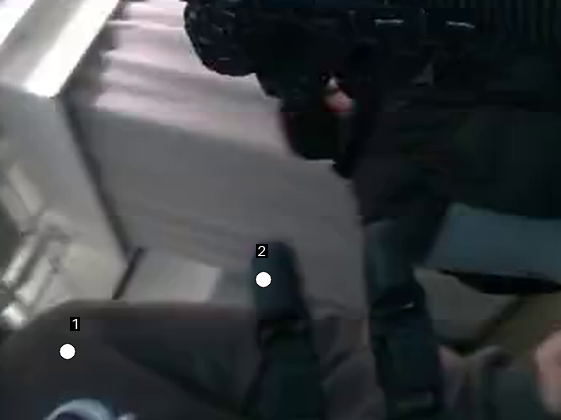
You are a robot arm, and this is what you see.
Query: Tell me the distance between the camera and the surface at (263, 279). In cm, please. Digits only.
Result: 26.5
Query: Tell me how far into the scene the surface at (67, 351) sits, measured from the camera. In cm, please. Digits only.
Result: 60.8
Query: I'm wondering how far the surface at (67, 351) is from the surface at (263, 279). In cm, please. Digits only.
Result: 40.4
